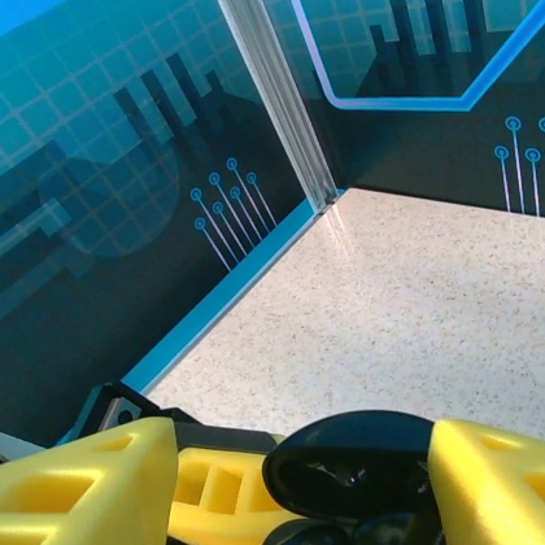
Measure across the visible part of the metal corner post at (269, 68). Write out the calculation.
Physical size ≈ 5.4 cm
Edges: (252, 76), (286, 61)
Apparent size = √((286 − 252)² + (76 − 61)²) = 37 px
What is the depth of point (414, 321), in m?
0.568
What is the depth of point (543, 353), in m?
0.479
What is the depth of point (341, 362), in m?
0.562
